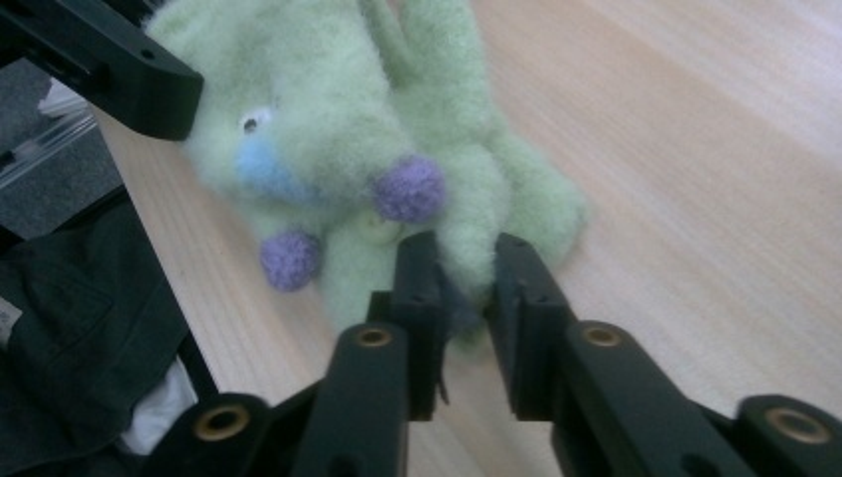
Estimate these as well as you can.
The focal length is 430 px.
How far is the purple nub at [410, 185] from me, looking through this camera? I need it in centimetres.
8.5 centimetres.
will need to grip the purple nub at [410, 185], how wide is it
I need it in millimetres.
14 millimetres.
